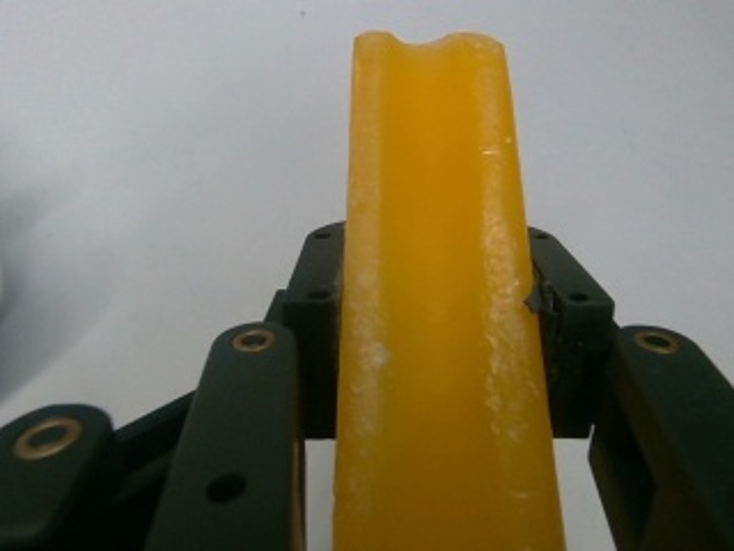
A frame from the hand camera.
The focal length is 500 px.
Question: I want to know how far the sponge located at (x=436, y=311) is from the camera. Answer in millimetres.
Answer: 79

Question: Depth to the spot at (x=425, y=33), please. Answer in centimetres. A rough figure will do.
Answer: 26

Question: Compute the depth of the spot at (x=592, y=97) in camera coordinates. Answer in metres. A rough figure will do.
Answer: 0.25

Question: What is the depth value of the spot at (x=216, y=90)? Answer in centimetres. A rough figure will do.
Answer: 25

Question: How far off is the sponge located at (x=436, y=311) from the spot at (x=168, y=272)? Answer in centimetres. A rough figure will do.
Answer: 17

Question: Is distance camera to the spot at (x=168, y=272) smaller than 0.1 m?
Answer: no

